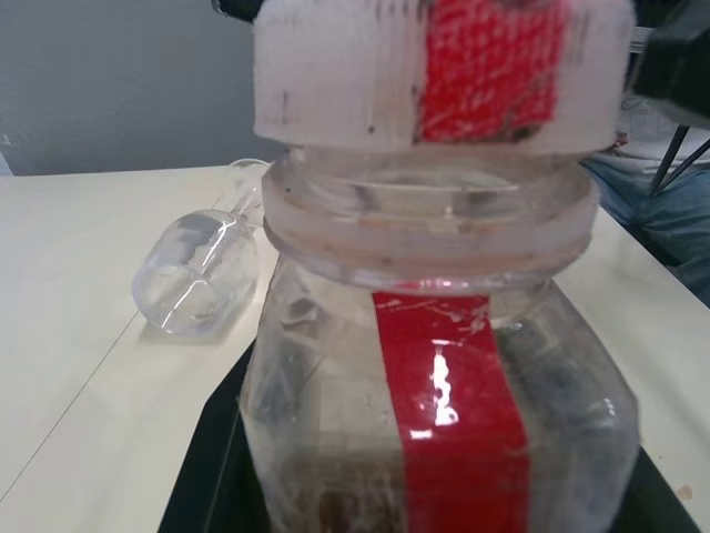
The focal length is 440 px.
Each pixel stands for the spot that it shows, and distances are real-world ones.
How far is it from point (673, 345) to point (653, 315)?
0.031 meters

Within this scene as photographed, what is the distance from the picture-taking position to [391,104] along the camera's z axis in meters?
0.118

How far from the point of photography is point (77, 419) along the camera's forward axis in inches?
10.48

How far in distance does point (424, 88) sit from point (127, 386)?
0.888 feet

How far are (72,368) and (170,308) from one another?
8.3 cm

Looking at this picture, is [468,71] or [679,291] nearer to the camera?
[468,71]

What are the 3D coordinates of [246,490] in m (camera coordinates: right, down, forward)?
(-0.016, 0.031, 0.062)

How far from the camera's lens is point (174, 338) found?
322 mm

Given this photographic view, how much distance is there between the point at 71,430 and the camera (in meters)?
0.259

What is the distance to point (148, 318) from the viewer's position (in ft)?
0.967

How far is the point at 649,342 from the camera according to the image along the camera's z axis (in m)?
0.291

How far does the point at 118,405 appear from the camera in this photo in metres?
0.273

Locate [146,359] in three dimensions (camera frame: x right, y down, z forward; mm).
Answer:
(-147, 64, 306)

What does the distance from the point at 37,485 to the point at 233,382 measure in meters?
0.236

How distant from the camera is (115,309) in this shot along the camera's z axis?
1.170ft

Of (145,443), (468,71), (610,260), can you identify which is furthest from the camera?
(610,260)

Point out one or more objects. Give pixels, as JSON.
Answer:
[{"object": "clear stemmed wine glass", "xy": [200, 278]}]

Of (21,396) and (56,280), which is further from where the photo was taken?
(56,280)
